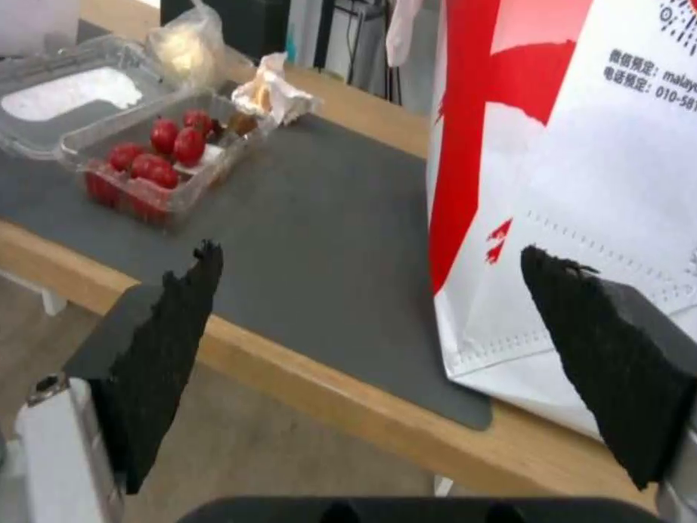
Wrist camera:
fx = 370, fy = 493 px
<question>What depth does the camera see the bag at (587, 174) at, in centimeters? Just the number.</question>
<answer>18.6</answer>
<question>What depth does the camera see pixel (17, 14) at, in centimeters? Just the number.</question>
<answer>39.2</answer>
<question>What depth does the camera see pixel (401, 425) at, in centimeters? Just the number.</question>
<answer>22.8</answer>
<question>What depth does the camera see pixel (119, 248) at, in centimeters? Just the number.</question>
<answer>24.8</answer>
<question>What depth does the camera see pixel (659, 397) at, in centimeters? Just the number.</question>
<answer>7.6</answer>
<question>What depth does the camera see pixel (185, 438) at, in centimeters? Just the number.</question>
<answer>104.5</answer>
